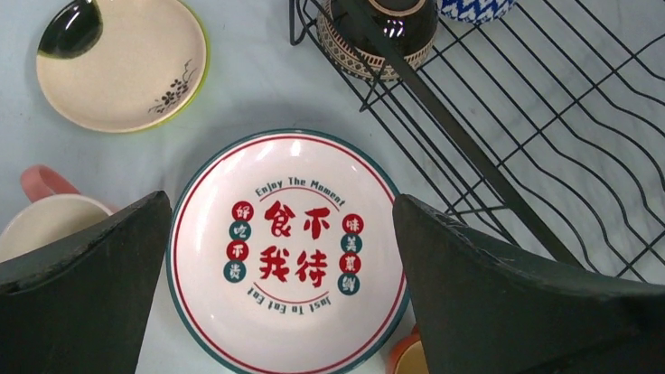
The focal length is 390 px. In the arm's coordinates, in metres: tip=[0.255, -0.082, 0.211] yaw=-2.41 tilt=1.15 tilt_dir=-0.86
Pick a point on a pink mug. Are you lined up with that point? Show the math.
Pink mug: at (47, 217)
Where the gripper would land if it went straight down: (271, 238)
Gap right in the image ≈ -0.153 m
Gap up in the image ≈ 0.008 m
Image right, in the arm's axes = (cos(yaw), sin(yaw)) = (cos(-2.41), sin(-2.41)) = (-0.744, -0.668)
Image up, in the arm's axes = (-sin(yaw), cos(yaw)) = (0.668, -0.744)
Move = gap right × image right + gap up × image up = -0.153 × (-0.744, -0.668) + 0.008 × (0.668, -0.744) = (0.119, 0.096) m
New position = tip + move = (0.255, -0.082) + (0.119, 0.096) = (0.374, 0.014) m
Length of the move = √(0.119² + 0.096²) = 0.153 m
Lined up (within 0.02 m)? 0.153 ≥ 0.02, so no
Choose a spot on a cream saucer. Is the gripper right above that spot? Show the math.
Cream saucer: at (123, 58)
Where the gripper would land if it went straight down: (271, 238)
Gap right in the image ≈ -0.144 m
Gap up in the image ≈ 0.170 m
Image right, in the arm's axes = (cos(yaw), sin(yaw)) = (cos(-2.41), sin(-2.41)) = (-0.744, -0.668)
Image up, in the arm's axes = (-sin(yaw), cos(yaw)) = (0.668, -0.744)
Move = gap right × image right + gap up × image up = -0.144 × (-0.744, -0.668) + 0.170 × (0.668, -0.744) = (0.221, -0.030) m
New position = tip + move = (0.255, -0.082) + (0.221, -0.030) = (0.476, -0.112) m
Length of the move = √(0.221² + (-0.030)²) = 0.223 m
Lined up (within 0.02 m)? 0.223 ≥ 0.02, so no
